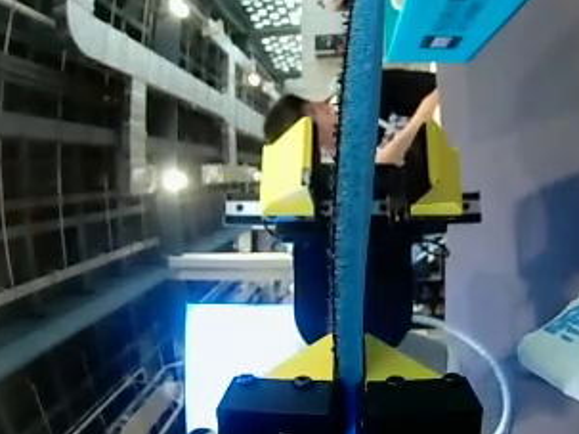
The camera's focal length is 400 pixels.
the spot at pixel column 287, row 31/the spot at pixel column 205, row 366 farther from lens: the spot at pixel column 287, row 31
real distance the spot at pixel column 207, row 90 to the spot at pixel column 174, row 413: 694 cm
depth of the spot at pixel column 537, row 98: 36 cm
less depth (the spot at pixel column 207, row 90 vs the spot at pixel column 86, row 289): the spot at pixel column 86, row 289
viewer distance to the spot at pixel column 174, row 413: 760 cm
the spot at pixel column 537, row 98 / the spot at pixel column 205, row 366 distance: 192 cm
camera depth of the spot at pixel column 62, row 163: 560 cm
